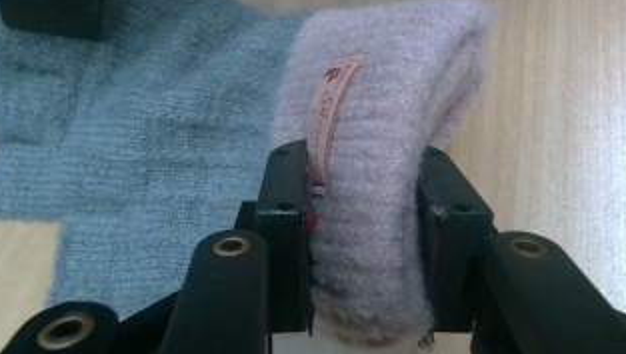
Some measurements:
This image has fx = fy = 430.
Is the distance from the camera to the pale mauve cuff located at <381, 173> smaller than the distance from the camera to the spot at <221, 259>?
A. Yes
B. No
B
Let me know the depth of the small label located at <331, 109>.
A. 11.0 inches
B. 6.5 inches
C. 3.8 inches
C
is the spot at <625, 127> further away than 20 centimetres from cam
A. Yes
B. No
B
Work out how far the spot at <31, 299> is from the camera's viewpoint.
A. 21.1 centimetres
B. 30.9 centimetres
A
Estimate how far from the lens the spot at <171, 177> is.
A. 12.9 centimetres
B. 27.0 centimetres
A
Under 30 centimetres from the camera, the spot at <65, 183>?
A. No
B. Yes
B
